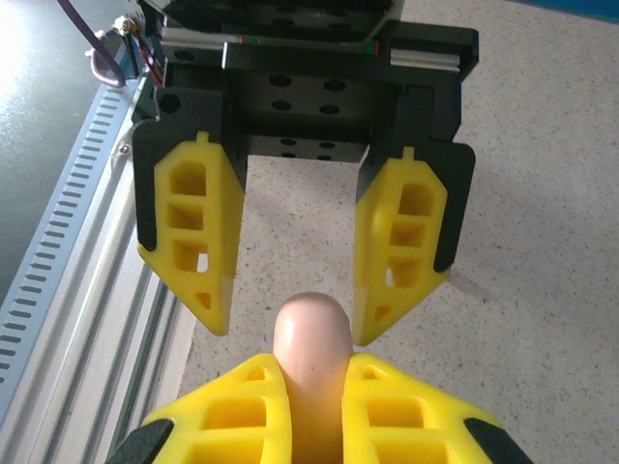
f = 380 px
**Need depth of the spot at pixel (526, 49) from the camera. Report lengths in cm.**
Roughly 52 centimeters.

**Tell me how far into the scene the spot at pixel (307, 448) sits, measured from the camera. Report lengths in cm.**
Roughly 8 centimeters.

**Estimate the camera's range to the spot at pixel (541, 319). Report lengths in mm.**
Roughly 387 millimeters.

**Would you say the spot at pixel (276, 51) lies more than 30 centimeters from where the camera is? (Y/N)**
N.

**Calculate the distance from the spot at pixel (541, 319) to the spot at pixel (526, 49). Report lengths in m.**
Roughly 0.38 meters.

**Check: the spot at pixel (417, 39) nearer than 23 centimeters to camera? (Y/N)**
Y.

